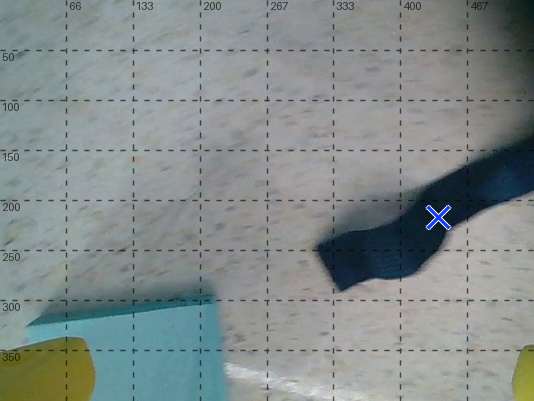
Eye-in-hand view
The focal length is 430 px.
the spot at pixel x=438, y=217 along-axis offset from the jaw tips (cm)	10.9
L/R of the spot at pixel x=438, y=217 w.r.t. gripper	right
